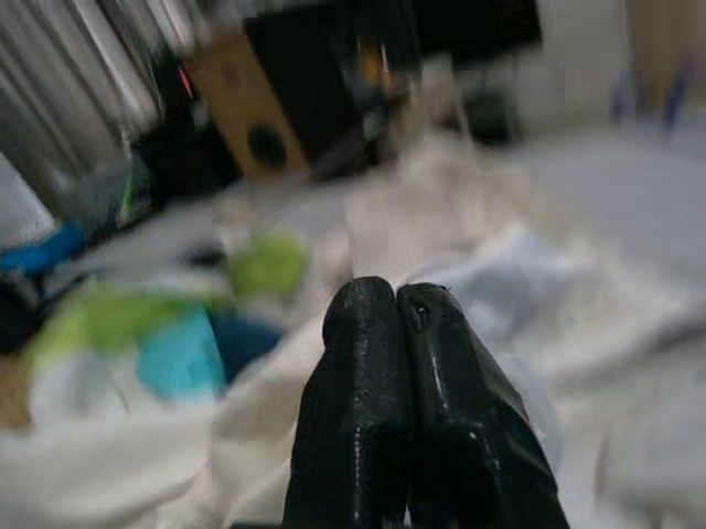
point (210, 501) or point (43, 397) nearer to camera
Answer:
point (210, 501)
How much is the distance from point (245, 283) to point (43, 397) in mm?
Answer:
191
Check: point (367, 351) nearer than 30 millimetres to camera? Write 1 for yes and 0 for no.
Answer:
0
